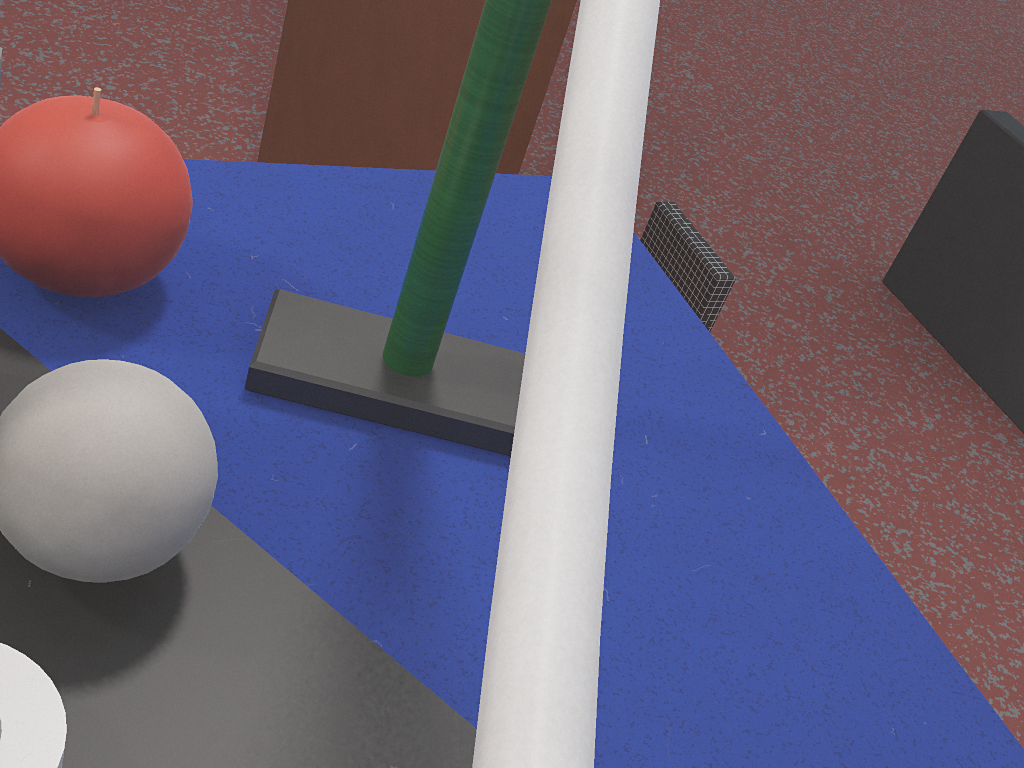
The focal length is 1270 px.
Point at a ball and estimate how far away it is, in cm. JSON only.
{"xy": [104, 471], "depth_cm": 35.0}
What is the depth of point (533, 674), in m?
0.131
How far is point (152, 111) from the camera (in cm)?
233.2
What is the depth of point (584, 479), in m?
0.148
